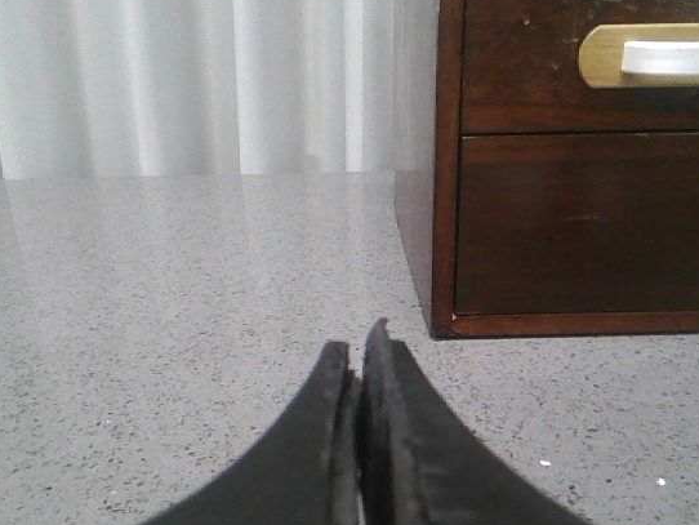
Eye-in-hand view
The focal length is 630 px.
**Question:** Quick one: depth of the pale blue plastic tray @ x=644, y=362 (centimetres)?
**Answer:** Pale blue plastic tray not found

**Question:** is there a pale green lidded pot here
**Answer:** Nope

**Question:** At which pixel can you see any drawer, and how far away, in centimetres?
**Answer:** x=547, y=78, 30.3 cm

